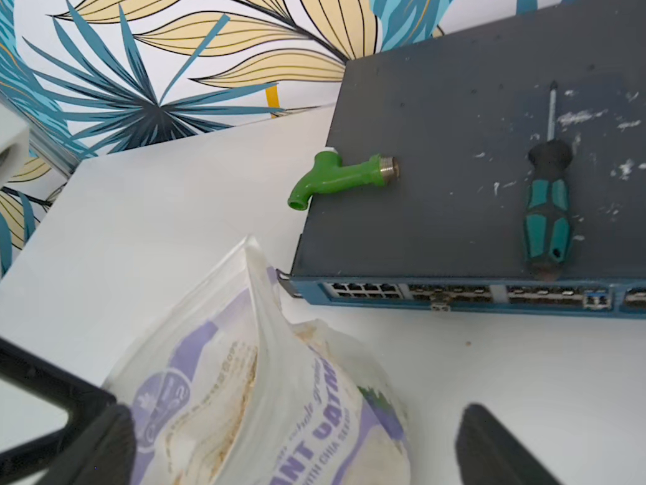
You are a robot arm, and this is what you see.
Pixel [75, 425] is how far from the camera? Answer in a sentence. I'd estimate 0.148 m.
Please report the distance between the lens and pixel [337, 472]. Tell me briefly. Somewhere near 0.189 m.
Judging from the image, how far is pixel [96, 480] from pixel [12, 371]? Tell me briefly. ~0.083 m
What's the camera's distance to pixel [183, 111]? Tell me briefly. About 0.652 m from the camera.
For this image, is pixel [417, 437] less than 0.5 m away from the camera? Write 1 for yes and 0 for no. 1
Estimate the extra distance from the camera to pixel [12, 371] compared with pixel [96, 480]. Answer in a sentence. It's 0.056 m deeper.
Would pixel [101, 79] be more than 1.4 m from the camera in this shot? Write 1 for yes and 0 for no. 0
